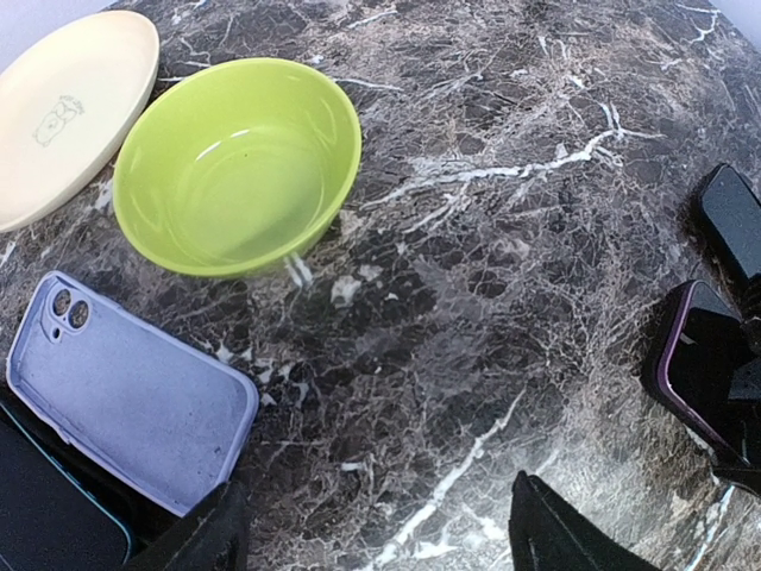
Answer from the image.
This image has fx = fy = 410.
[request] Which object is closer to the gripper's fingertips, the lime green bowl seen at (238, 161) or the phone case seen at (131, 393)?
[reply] the phone case
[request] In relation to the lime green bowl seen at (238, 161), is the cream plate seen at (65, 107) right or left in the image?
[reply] left
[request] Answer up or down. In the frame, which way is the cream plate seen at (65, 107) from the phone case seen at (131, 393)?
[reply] up
